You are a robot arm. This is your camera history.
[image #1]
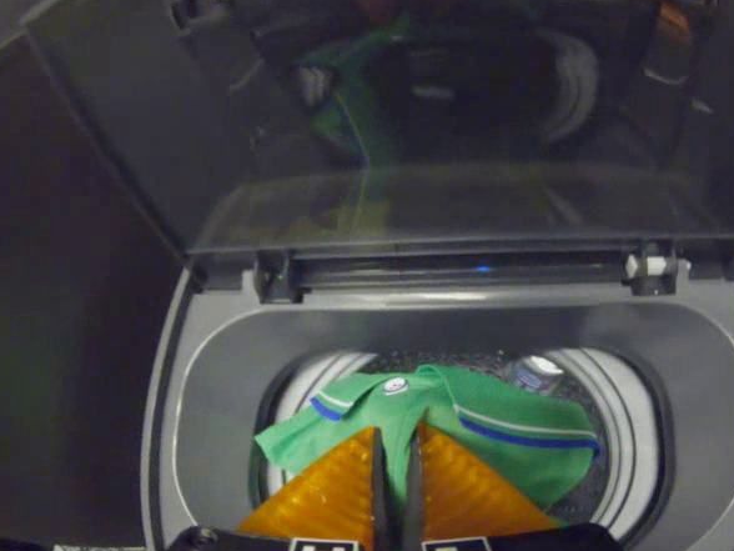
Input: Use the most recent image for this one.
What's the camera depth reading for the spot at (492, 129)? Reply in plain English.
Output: The spot at (492, 129) has a depth from the camera of 16.0 centimeters.
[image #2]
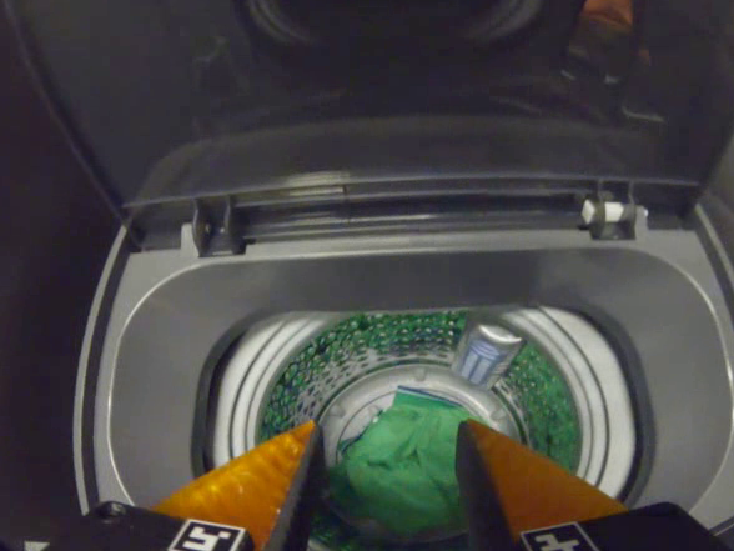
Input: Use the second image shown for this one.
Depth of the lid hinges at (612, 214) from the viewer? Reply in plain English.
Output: The camera is separated from the lid hinges at (612, 214) by 19.0 centimeters.
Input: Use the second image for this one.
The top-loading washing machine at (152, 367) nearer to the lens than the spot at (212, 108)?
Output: no
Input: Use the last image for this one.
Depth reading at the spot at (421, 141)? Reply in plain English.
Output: The range from the camera to the spot at (421, 141) is 18.8 centimeters.
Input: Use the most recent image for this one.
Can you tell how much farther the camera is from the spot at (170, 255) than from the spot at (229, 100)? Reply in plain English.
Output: The range offset of the spot at (170, 255) beyond the spot at (229, 100) is 4.8 centimeters.
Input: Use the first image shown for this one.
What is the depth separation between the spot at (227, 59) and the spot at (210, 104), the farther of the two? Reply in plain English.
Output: The range offset of the spot at (210, 104) beyond the spot at (227, 59) is 2.3 centimeters.
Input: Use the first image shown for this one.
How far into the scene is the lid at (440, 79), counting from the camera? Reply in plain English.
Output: The range from the camera to the lid at (440, 79) is 14.3 centimeters.
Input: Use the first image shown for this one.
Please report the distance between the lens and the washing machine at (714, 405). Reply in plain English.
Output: The distance between the lens and the washing machine at (714, 405) is 15.3 centimeters.
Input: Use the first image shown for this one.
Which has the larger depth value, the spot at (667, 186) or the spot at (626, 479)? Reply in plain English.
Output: In terms of distance to the camera, between the spot at (667, 186) and the spot at (626, 479) the larger belongs to the spot at (626, 479).
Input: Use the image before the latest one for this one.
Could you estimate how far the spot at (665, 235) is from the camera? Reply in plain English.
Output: The range from the camera to the spot at (665, 235) is 18.0 centimeters.
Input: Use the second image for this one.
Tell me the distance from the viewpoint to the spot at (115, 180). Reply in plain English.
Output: The image puts the spot at (115, 180) at a depth of 20.5 centimeters.
